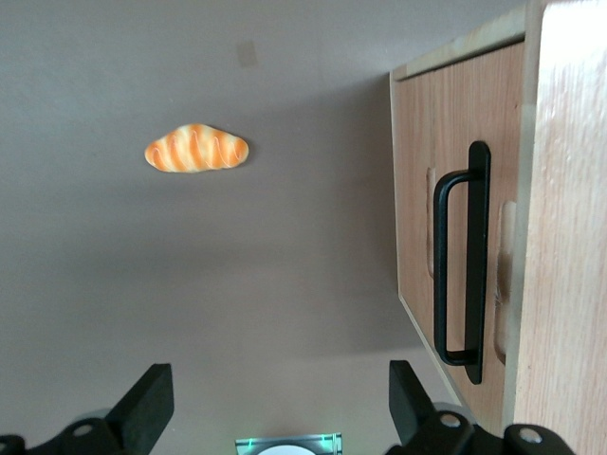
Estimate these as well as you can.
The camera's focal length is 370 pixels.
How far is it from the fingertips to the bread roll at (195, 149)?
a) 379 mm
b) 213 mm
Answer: a) 379 mm
